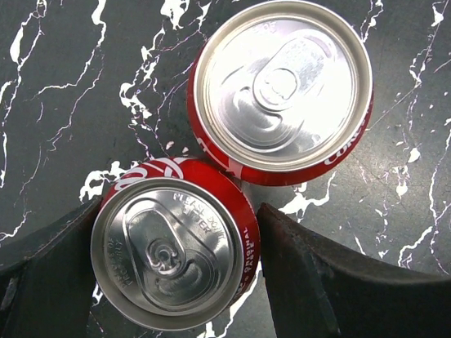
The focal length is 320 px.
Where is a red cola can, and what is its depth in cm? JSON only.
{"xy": [281, 82], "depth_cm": 10.0}
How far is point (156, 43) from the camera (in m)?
0.224
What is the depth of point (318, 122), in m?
0.098
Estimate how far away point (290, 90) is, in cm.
9.9
